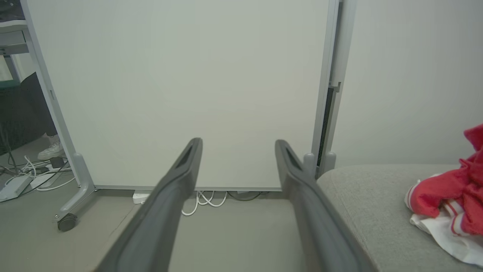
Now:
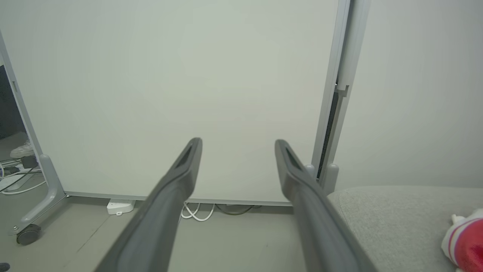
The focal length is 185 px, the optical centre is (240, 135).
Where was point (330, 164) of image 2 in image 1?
[328, 152]
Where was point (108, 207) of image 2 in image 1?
[134, 197]
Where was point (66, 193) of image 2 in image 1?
[96, 187]
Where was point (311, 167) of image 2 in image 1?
[311, 155]
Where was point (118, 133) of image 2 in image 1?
[142, 131]
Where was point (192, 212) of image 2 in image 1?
[208, 199]
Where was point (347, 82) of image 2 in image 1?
[339, 79]
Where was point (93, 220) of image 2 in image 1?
[121, 208]
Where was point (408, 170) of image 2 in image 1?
[400, 156]
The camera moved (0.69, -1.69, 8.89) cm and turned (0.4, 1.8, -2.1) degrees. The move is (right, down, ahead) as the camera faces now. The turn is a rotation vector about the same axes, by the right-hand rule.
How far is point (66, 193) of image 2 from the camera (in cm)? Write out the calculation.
Match in image 1: (96, 187)
Lens distortion: too large to triangulate
Depth ~ 70.8 cm
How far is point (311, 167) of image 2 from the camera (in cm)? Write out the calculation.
Match in image 1: (311, 155)
Lens distortion: small
Corrected for the turn = (311, 155) rotated by (-0.4, -1.8, 2.1) degrees = (304, 159)
Disparity in y = 159 - 167 = -8 px, too small to triangulate
Depth ~ 61.8 cm
